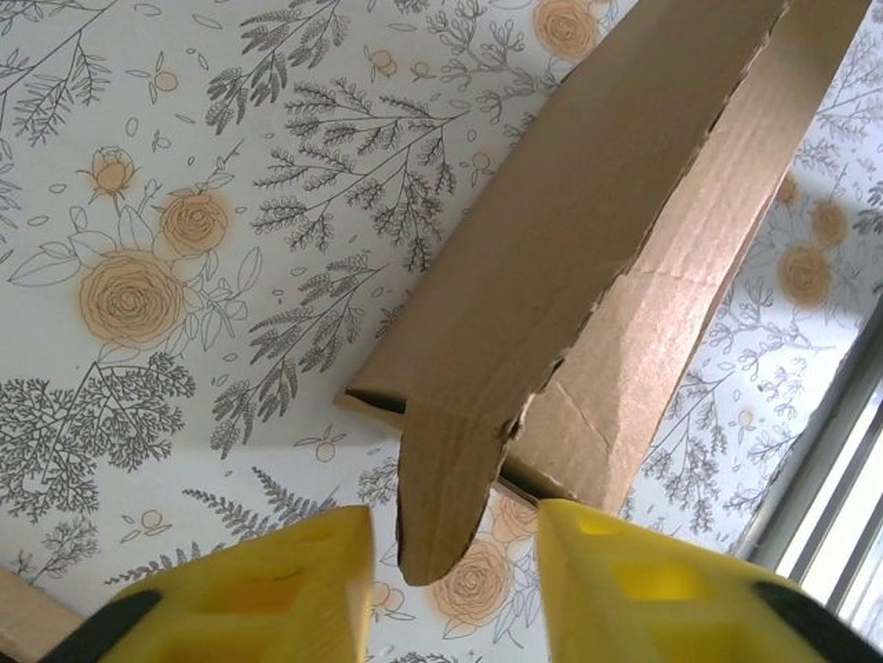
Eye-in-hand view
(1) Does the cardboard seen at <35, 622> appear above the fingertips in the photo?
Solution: no
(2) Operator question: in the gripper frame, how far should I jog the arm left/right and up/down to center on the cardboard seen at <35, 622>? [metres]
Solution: left 0.146; down 0.101
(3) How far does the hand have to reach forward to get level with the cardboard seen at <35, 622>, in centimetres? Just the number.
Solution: 5.4
